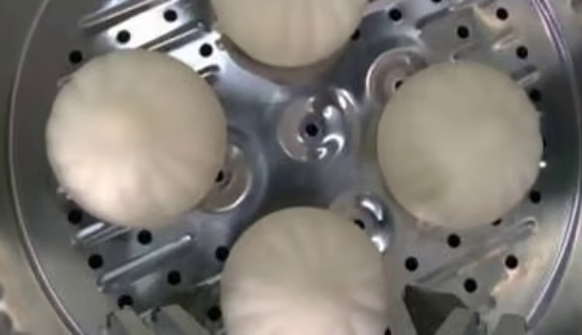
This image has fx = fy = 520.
Is the camera closer to the point at <14, 269> than to the point at <562, 244>? Write 1 for yes and 0 for no. 1
What depth would a depth sensor at the camera report for the point at <277, 241> in cm? Reply in plain English. That's 23.8 cm.
Which one is less deep in the scene, the point at <8, 290> or the point at <204, 250>? Reply in plain English. The point at <8, 290>, I think.
